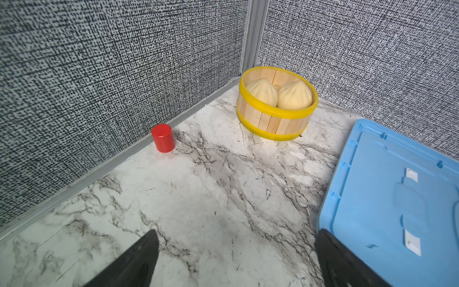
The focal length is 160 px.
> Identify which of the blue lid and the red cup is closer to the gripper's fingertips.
The red cup
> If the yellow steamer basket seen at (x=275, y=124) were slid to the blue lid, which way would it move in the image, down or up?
Down
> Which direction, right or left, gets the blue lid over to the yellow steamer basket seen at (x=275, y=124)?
Left
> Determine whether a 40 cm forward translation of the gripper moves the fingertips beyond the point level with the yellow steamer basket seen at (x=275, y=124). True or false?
True
